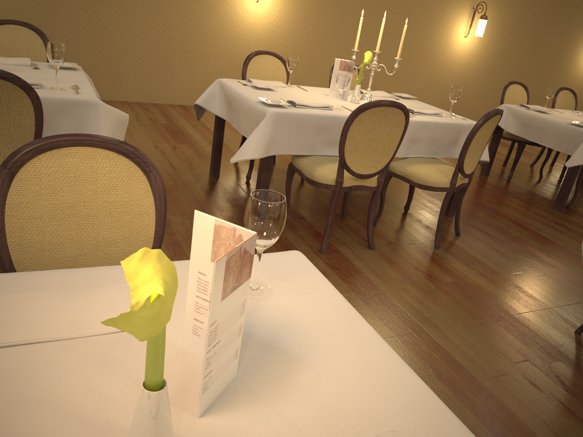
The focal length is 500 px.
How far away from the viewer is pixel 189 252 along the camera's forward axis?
9.17 ft

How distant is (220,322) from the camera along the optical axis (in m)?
0.74

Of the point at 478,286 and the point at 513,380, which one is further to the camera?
the point at 478,286

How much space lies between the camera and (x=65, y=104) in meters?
2.46

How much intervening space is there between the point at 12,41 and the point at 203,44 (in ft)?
9.44

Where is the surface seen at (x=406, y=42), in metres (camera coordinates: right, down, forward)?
(1.63, -2.49, 7.14)

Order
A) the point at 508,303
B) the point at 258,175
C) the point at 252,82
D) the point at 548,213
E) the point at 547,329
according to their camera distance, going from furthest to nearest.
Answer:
the point at 548,213, the point at 252,82, the point at 258,175, the point at 508,303, the point at 547,329

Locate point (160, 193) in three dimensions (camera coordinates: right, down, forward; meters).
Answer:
(-0.36, -0.07, 1.41)

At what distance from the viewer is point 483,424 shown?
193 cm

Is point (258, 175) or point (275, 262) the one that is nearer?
point (275, 262)

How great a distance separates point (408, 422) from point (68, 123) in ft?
7.38

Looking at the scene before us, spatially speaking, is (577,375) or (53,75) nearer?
(577,375)

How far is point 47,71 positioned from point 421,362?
8.54 ft

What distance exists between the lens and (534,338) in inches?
100

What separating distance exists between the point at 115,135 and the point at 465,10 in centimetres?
637

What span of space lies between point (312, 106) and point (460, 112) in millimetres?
5656

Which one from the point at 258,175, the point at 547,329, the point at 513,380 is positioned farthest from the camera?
the point at 258,175

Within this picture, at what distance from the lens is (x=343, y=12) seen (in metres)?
6.53

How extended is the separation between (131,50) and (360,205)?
3.40 meters

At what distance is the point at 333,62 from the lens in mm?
6778

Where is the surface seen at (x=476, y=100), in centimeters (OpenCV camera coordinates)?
(300, -190, 818)

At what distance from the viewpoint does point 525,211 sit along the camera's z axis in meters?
4.44

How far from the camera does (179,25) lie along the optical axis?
5.75 meters
